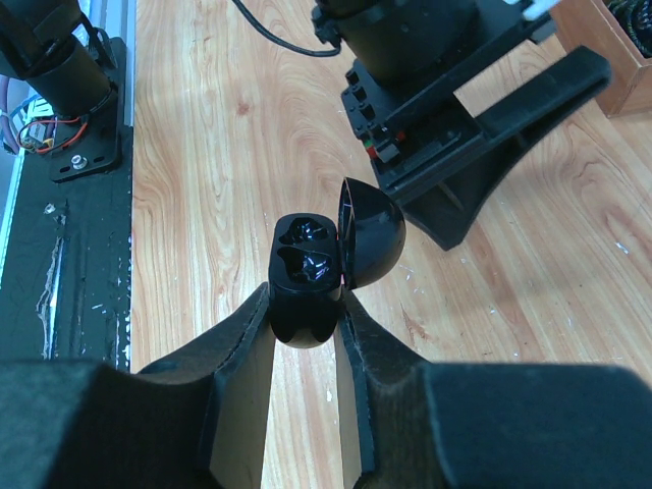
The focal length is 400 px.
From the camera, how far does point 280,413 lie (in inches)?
9.96

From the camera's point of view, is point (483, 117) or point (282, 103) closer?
point (483, 117)

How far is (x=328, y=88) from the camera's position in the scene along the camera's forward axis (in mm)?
378

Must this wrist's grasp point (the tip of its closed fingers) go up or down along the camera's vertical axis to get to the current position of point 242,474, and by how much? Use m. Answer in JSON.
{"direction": "down", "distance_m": 0.029}

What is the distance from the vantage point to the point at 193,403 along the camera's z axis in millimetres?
50

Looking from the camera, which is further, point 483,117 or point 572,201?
point 572,201

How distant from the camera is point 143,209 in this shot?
350mm

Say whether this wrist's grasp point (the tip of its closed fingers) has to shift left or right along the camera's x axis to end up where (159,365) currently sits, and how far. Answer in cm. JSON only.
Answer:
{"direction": "left", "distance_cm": 2.4}

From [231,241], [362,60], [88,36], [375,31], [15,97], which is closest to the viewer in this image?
[375,31]

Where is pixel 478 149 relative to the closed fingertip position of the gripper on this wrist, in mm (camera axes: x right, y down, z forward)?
(72, -59, 18)

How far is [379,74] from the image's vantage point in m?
0.187

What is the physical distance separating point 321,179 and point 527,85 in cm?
18.7

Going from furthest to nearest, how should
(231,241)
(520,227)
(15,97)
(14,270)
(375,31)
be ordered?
(15,97) > (14,270) > (231,241) > (520,227) > (375,31)

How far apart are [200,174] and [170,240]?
6.8 centimetres

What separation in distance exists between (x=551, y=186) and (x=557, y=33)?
0.550 ft

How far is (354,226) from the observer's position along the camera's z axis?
108mm

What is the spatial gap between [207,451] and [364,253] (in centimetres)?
5.9

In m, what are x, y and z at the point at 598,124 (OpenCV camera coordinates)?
(0.217, -0.092, 0.309)

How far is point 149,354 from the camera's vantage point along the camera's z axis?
0.287 m

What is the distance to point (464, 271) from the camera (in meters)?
0.274

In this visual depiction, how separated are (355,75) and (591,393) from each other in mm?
217

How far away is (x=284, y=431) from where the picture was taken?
0.812ft

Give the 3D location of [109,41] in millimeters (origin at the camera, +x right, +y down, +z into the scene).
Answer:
(-229, -215, 421)

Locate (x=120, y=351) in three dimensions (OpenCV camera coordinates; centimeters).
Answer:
(-15.0, 8.1, 29.1)

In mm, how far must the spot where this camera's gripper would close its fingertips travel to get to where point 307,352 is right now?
131

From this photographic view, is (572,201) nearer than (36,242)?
Yes

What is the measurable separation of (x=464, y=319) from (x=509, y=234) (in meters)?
0.072
